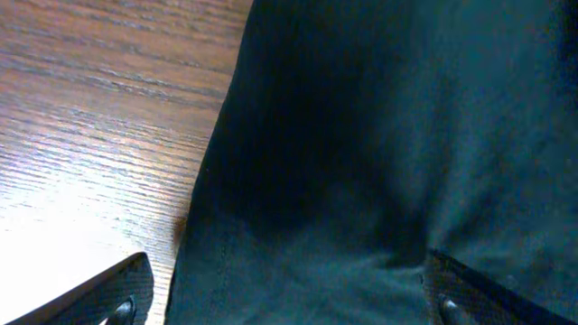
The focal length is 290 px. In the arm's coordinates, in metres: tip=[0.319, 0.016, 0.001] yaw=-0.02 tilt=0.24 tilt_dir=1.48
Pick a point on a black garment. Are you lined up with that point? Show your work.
Black garment: pixel (392, 152)
Spot straight below the gripper: (286, 254)
Gap right in the image: about 0.035 m
Gap up in the image: about 0.037 m
Image right, in the arm's axes = (cos(yaw), sin(yaw)) = (cos(-0.02), sin(-0.02)) = (1.000, -0.020)
Image up, in the arm's axes = (-sin(yaw), cos(yaw)) = (0.020, 1.000)
Move = gap right * image right + gap up * image up = 0.035 * (1.000, -0.020) + 0.037 * (0.020, 1.000) = (0.036, 0.036) m
Goal = tip + move = (0.319, 0.016) + (0.036, 0.036) = (0.355, 0.052) m
Distance to move = sqrt(0.036^2 + 0.036^2) = 0.051 m
Lined up (within 0.02 m)? 0.051 >= 0.02, so no
